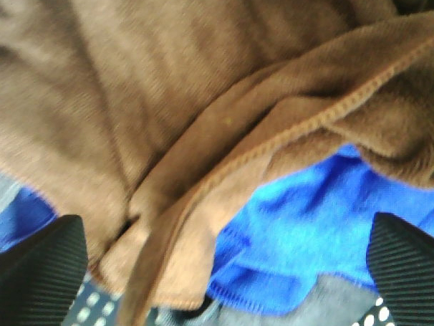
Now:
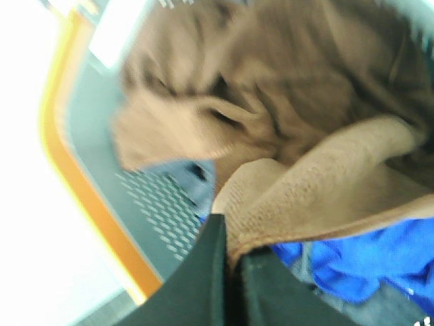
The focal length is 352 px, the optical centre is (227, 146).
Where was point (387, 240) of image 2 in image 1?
[330, 215]
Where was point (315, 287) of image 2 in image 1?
[214, 296]
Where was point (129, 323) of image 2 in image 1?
on the gripper
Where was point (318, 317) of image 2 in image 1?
on the gripper
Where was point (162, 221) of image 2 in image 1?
out of view
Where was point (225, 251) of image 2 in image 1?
on the gripper
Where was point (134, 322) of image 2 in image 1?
on the gripper
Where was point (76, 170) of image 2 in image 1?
out of view
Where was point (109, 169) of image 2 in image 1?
out of view
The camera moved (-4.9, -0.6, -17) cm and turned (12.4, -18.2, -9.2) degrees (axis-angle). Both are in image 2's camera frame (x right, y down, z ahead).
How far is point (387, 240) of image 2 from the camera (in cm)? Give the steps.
Same point in image 1: (330, 215)
Lens distortion: small
With the camera's turn undone = (330, 215) rotated by (-12.4, 18.2, 9.2) degrees = (461, 350)
Shift in y = 350 - 240 = 110 px
Pixels from centre = 350 - 146 = 204 px
Depth = (focal length * move down - pixels from centre * move ahead) / shift = (352 * (-0.6) - 204 * (-17)) / 110 = (-211.2 - (-3468)) / 110 = 3256.8 / 110 = 29.6 cm
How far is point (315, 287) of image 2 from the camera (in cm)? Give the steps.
Same point in image 1: (214, 296)
Lens distortion: small
With the camera's turn undone = (214, 296) rotated by (-12.4, 18.2, 9.2) degrees = (299, 409)
Shift in y = 409 - 287 = 122 px
Pixels from centre = 409 - 146 = 263 px
Depth = (focal length * move down - pixels from centre * move ahead) / shift = (352 * (-0.6) - 263 * (-17)) / 122 = (-211.2 - (-4471)) / 122 = 4259.8 / 122 = 34.9 cm
